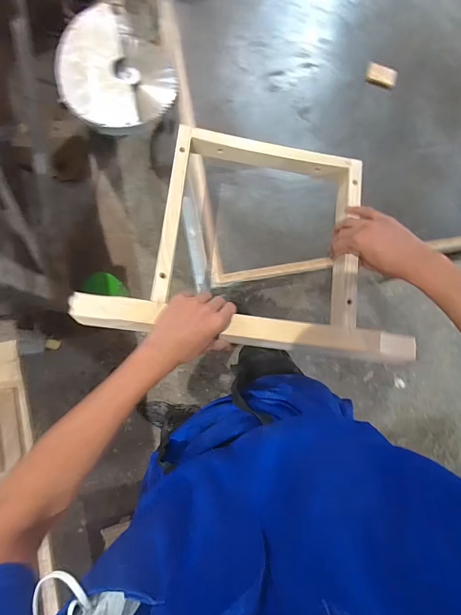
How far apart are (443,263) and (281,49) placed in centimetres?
68.4

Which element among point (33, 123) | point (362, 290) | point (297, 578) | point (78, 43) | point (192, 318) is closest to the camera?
point (297, 578)

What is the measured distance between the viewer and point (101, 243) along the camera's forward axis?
144.1 cm

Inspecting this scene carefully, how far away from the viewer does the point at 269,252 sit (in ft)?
2.483

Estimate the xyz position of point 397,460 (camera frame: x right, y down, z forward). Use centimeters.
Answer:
(13.2, 12.1, 26.9)

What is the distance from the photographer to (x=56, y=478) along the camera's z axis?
0.343m

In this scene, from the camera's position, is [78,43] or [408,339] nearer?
[408,339]

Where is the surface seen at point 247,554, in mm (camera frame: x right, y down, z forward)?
(10, 150, 206)

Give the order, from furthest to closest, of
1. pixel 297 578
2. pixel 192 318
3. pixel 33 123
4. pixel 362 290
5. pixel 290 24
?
1. pixel 362 290
2. pixel 33 123
3. pixel 290 24
4. pixel 192 318
5. pixel 297 578

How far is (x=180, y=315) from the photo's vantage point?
419 millimetres

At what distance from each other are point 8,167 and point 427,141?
1.670 meters

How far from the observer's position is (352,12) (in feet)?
2.786

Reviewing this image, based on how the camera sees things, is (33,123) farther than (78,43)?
Yes

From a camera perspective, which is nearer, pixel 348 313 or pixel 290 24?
pixel 348 313

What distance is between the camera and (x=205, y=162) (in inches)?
28.82

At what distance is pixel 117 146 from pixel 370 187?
114.7 cm

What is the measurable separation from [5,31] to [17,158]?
0.466 meters

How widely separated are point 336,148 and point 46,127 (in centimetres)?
114.6

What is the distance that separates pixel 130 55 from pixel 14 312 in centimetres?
89.1

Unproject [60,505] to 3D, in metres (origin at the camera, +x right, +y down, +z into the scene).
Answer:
(-0.173, 0.201, 0.346)

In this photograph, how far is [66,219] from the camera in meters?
1.523

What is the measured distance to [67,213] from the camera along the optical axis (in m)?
1.520

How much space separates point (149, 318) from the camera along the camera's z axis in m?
0.448
